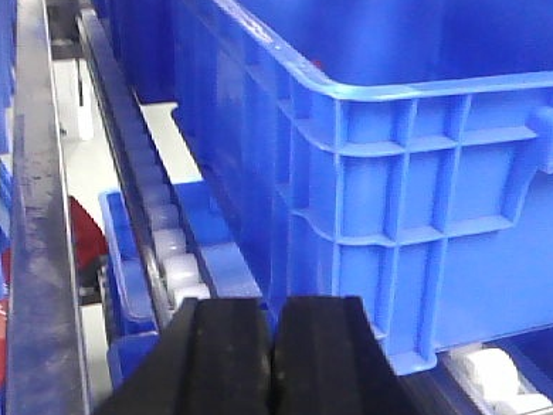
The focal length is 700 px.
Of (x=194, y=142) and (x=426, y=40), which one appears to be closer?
(x=194, y=142)

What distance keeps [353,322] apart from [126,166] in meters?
0.49

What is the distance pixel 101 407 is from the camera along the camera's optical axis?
8.7 cm

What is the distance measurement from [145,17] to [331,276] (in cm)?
40.7

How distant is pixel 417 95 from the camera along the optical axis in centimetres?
29.7

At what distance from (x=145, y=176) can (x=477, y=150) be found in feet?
0.98

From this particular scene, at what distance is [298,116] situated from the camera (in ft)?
1.12

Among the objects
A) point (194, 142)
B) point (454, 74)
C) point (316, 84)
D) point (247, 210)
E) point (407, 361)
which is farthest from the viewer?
point (454, 74)

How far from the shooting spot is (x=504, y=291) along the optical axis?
0.38 m

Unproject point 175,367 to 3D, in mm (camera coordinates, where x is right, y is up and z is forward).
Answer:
(-13, -20, 92)

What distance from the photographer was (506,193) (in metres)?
0.34

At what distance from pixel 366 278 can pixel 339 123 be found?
0.301 ft

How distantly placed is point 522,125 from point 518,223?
0.191ft

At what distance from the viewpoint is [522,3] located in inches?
24.53

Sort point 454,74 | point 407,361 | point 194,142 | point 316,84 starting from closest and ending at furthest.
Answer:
point 316,84 → point 407,361 → point 194,142 → point 454,74

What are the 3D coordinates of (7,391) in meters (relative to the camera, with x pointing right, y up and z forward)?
(-0.121, -0.082, 0.323)

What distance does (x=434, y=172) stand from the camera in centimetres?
32.8

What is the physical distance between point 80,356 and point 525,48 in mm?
476

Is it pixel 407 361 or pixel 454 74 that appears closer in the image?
pixel 407 361

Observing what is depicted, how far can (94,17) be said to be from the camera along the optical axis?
3.023 feet

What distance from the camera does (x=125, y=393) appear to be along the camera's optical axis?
8.9 cm

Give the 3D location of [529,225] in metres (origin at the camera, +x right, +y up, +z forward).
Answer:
(0.128, -0.009, 0.362)

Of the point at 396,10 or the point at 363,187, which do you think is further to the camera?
the point at 396,10
